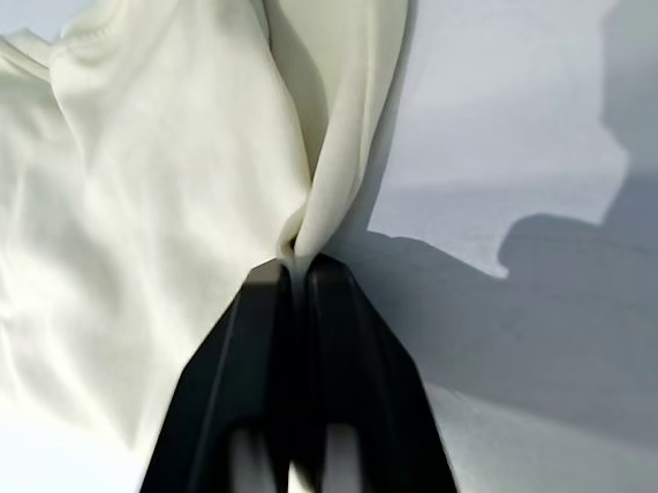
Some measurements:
From where this photo was taken, how far away is the spot at pixel (72, 209)? Report lengths in mm. Just the number.
Answer: 161
From where this photo was taken, how far away is the spot at pixel (499, 186)? Report lengths in mm. Just the number.
Answer: 77
From where this photo was taken, how far away is the spot at pixel (196, 257)? Report lengths in mm. Just the number.
Answer: 111
From where this photo was taken, how far away is the spot at pixel (471, 66)? Report lengths in mm. Just the number.
Answer: 81
From where this photo was taken, how far away is the spot at pixel (345, 273)? Report lengths in mm. Just the number.
Answer: 72
From where this photo was taken, how far away is the spot at pixel (59, 98)? Report lengths in mm. Just the number.
Answer: 176
please estimate depth for the spot at pixel (25, 378)
Report lengths in mm. Just the number.
Answer: 163
I want to know how far the spot at pixel (471, 66) is from the spot at pixel (72, 209). Report lengths in mm. Just the number.
Answer: 172
